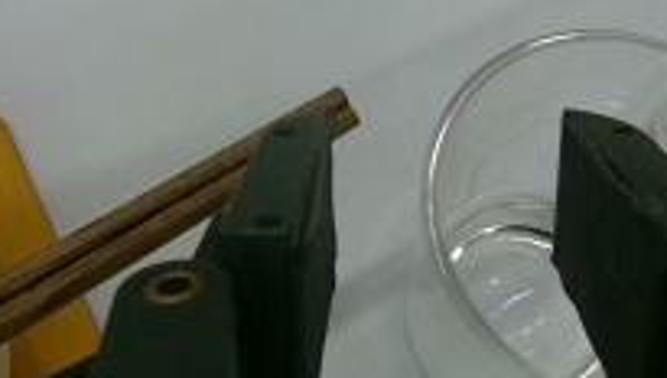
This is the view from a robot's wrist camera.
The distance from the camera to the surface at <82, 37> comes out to 23.5 centimetres.
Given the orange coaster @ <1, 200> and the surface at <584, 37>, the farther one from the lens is the orange coaster @ <1, 200>.
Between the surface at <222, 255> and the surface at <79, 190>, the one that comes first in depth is the surface at <222, 255>.
